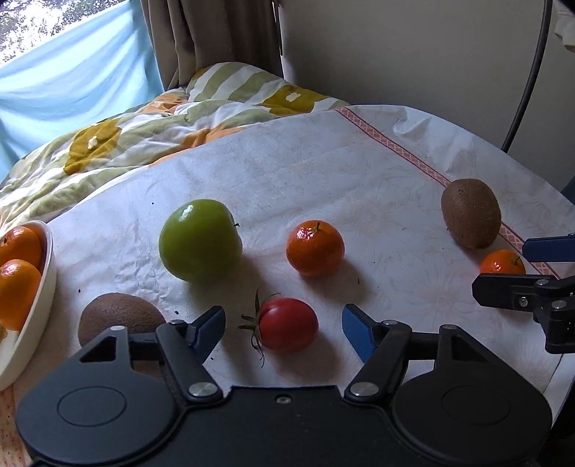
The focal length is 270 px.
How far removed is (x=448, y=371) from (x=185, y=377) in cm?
7.5

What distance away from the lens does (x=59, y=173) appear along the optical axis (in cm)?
66.7

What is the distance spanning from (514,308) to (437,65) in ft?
2.606

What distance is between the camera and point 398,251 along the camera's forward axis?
19.3 centimetres

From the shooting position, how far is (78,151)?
27.91 inches

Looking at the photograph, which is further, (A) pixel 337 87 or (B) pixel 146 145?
(A) pixel 337 87

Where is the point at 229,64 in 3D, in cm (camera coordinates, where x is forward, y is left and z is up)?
(94.7, 23.4, 69.5)

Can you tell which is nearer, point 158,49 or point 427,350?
point 427,350

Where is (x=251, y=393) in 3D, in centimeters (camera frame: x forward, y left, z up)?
(6.0, 0.9, -4.0)

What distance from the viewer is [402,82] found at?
74.1cm

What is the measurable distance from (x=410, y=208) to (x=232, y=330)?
0.177 meters

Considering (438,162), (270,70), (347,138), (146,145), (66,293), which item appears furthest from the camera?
(270,70)

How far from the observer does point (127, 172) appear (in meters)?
0.635

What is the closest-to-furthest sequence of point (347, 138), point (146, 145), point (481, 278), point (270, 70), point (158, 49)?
point (481, 278) < point (347, 138) < point (146, 145) < point (158, 49) < point (270, 70)

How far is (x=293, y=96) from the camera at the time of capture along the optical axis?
0.812 meters

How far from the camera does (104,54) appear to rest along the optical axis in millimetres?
912

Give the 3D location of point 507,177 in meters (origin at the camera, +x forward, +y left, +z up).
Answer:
(0.196, -0.211, 0.057)

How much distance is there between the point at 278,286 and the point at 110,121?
93.8cm

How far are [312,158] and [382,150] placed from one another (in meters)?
0.084

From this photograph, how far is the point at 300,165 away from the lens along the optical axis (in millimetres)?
274

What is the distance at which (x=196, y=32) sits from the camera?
868 mm

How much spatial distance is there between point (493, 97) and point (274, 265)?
732 millimetres

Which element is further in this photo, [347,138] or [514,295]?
[347,138]
